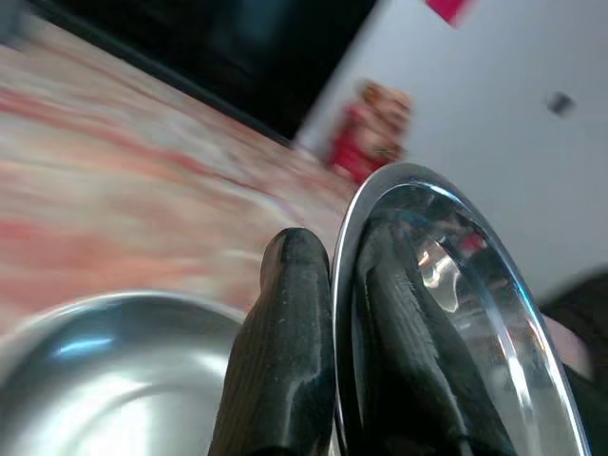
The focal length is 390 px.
> closer one? pixel 107,121 / pixel 431,253
Pixel 431,253
> closer one? pixel 130,443 / pixel 407,329
Pixel 407,329
> closer one? pixel 165,174 / pixel 94,424
Pixel 94,424
> So how far away from us is pixel 338,246 in this picture (mm)?
About 85 millimeters
> How far apart, point to point, are pixel 165,174 and pixel 407,329 (mm)?
About 444 millimeters
> How far apart, point to point, are pixel 130,443 and pixel 338,246 (mm)?
About 176 millimeters
> I'm wondering how far pixel 431,253 is from pixel 107,121. Measure in mm.
About 465 millimeters
